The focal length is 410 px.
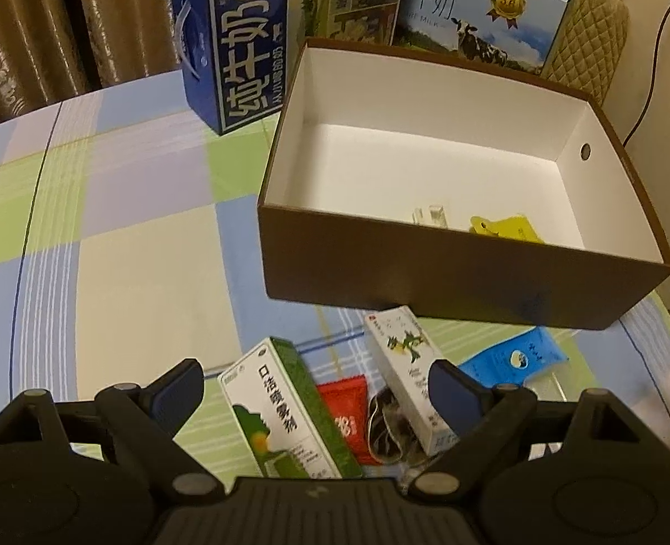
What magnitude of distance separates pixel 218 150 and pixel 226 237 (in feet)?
0.412

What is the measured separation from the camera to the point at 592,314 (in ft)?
1.078

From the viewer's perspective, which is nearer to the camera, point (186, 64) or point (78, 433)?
point (78, 433)

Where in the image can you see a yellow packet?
(505, 228)

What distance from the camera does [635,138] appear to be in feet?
2.446

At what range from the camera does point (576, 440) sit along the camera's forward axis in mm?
68

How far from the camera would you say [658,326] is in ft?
1.191

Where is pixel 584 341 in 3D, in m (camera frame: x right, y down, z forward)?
(0.245, 0.068, 0.350)

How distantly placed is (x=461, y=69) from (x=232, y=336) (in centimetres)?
35.5

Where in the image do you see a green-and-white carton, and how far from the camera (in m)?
[283,412], 0.256 m

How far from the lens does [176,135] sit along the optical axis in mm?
452

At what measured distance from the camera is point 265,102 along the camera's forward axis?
46.0 cm

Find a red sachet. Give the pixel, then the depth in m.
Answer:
[346,421], 0.278 m

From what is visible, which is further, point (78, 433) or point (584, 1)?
point (584, 1)

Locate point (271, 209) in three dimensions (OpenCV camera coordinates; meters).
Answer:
(-0.039, -0.039, 0.253)

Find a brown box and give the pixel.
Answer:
(460, 289)

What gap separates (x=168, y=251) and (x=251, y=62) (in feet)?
0.722

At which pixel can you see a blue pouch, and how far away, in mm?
[516,362], 329 mm

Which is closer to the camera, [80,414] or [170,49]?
[80,414]

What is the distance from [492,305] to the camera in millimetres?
327

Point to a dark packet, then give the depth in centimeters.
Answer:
(391, 426), 26.4 centimeters

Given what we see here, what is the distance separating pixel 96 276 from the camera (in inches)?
13.49

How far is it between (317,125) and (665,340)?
19.12 inches
